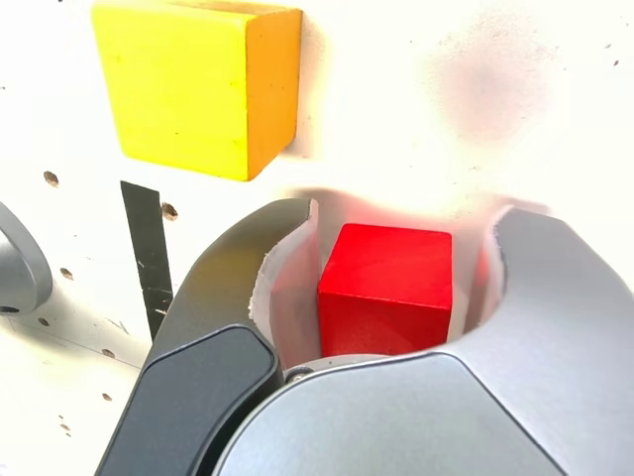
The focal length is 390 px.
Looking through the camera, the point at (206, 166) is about 10 cm away.
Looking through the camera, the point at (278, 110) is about 11 cm away.
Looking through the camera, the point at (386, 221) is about 14 cm away.
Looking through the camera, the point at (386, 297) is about 11 cm away.
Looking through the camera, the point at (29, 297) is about 23 cm away.
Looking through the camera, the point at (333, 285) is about 12 cm away.
